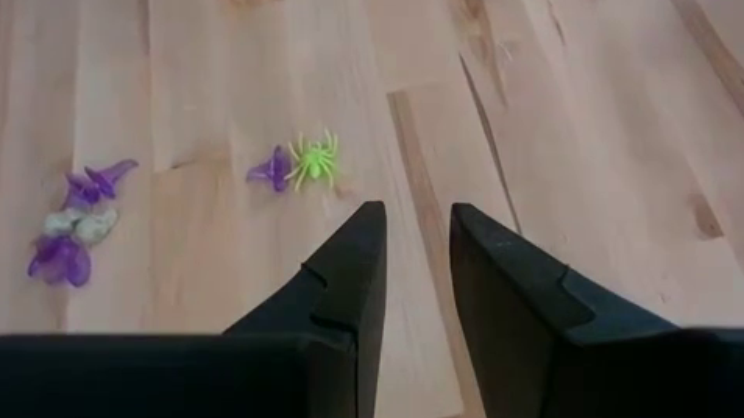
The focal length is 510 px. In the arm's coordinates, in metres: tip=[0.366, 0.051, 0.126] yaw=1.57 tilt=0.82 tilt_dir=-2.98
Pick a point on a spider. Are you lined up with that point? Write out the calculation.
Spider: at (315, 155)
Going straight down, the gripper lands at: (454, 310)
Offset right in the image ≈ -0.066 m
Offset up in the image ≈ 0.077 m
Image right, in the arm's axes = (cos(yaw), sin(yaw)) = (cos(1.57), sin(1.57)) = (0.001, 1.000)
Image up, in the arm's axes = (-sin(yaw), cos(yaw)) = (-1.000, 0.001)
Move = offset right * image right + offset up * image up = -0.066 * (0.001, 1.000) + 0.077 * (-1.000, 0.001) = (-0.077, -0.066) m
Target = tip + move = (0.366, 0.051) + (-0.077, -0.066) = (0.289, -0.015) m
Distance to move = sqrt((-0.077)^2 + (-0.066)^2) = 0.101 m
Lined up (within 0.02 m)? 0.101 >= 0.02, so no
